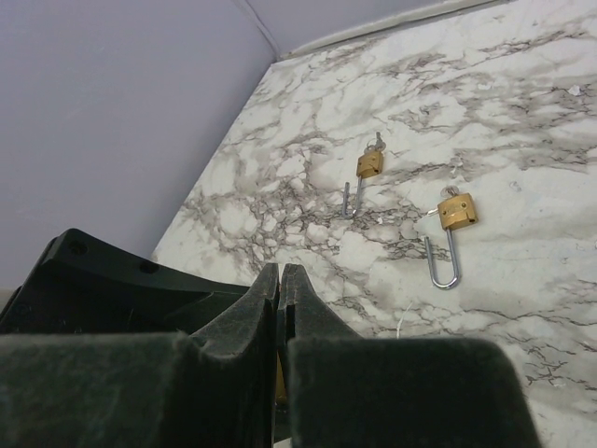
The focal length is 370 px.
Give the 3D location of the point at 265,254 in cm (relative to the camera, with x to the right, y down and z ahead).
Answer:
(-4.5, 3.7, 48.0)

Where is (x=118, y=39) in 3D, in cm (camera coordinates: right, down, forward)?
(-31.1, -31.9, 62.3)

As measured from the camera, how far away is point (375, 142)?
451 millimetres

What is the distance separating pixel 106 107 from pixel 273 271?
0.636m

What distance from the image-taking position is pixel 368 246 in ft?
1.240

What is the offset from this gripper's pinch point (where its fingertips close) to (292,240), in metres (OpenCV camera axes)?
(-0.003, 0.000, 0.311)

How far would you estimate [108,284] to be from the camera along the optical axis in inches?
6.80

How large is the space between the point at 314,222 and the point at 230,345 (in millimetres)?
380

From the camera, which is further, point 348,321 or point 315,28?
point 315,28

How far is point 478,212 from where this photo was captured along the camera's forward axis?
1.051 ft

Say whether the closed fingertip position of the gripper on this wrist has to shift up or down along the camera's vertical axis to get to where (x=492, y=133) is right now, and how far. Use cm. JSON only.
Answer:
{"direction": "up", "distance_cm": 10.8}

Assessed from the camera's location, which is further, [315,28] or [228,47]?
[228,47]

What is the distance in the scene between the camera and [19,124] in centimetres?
56.2

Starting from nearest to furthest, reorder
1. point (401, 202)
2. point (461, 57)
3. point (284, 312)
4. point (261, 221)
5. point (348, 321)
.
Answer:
point (284, 312)
point (348, 321)
point (401, 202)
point (461, 57)
point (261, 221)

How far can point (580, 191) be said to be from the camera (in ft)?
0.905

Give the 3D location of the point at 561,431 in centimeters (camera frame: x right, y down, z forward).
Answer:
(15.6, 12.3, 21.7)

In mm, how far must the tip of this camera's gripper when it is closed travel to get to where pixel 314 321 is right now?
64

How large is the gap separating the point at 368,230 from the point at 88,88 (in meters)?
0.536

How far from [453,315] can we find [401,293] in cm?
5.1

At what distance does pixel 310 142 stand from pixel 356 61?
159 mm

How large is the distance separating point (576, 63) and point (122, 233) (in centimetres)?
70.8

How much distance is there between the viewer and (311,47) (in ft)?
2.385

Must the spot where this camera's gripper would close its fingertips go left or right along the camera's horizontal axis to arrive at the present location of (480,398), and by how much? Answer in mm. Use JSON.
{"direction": "right", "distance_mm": 22}

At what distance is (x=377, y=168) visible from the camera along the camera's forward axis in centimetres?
41.3

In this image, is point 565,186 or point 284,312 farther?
point 565,186

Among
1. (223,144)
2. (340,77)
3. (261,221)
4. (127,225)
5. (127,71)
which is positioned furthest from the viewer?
(223,144)

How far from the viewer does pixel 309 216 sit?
461 millimetres
